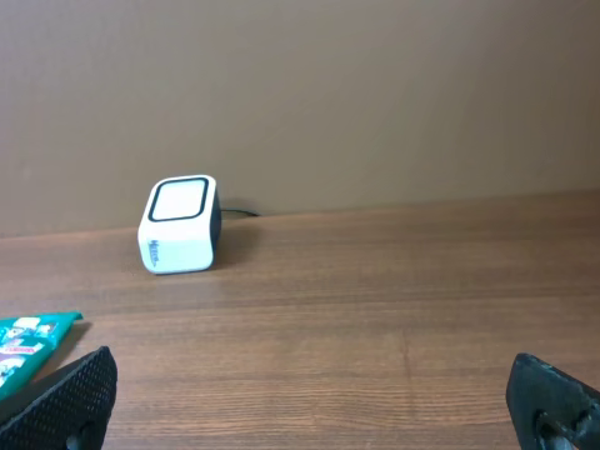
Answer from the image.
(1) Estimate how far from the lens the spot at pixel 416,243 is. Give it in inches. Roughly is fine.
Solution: Roughly 20 inches.
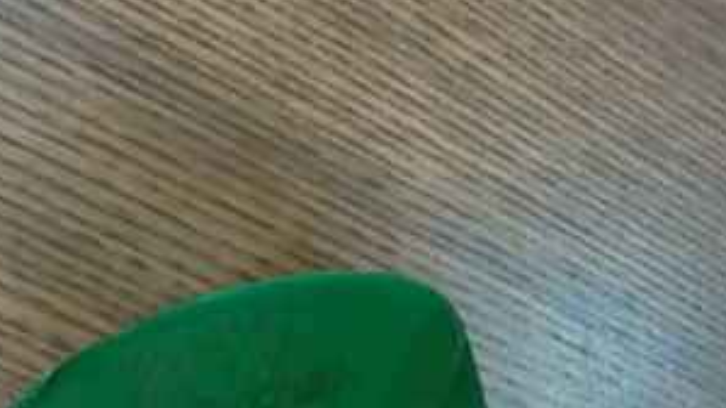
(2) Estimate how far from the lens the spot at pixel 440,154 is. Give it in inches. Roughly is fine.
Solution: Roughly 5 inches.
